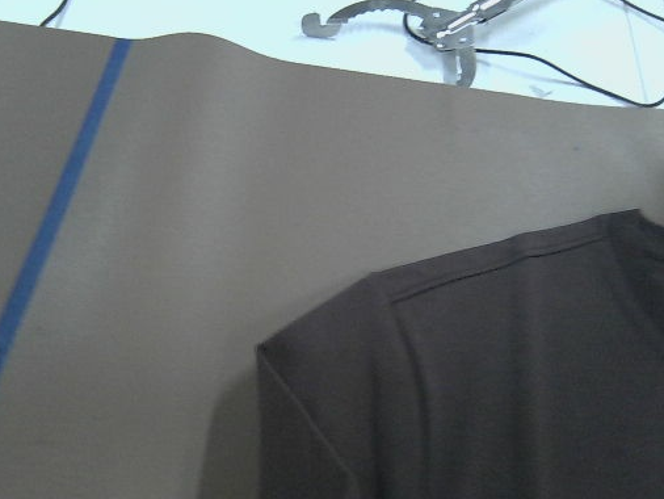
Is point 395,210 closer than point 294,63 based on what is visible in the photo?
Yes

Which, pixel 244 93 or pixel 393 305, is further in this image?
pixel 244 93

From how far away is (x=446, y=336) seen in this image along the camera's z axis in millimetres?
291

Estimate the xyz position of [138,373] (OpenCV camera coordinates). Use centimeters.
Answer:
(-8.5, 5.5, 26.4)

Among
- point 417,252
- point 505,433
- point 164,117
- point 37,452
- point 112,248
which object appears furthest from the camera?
point 164,117

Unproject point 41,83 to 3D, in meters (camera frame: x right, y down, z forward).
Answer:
(-0.165, -0.094, 0.343)

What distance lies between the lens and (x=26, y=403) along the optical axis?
0.251 meters

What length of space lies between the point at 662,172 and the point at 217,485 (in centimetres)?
30.0

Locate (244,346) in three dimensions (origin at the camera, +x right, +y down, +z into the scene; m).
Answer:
(-0.040, 0.044, 0.277)

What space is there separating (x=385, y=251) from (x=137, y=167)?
13.8 cm

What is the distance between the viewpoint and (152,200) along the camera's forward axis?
0.311 meters

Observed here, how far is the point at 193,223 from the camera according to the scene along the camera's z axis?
12.08 inches

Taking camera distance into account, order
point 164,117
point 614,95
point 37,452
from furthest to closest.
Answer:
point 614,95
point 164,117
point 37,452

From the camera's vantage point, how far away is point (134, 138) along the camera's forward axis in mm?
330

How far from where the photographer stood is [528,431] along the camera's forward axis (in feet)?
0.892

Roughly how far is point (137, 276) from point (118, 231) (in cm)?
2.8

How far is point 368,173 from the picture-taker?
337mm

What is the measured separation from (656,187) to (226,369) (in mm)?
263

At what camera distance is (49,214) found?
11.78 inches

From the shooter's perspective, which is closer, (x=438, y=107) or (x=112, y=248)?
(x=112, y=248)

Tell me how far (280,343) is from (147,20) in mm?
373

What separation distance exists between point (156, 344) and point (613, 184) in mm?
264

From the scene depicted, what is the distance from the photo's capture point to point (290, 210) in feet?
1.044
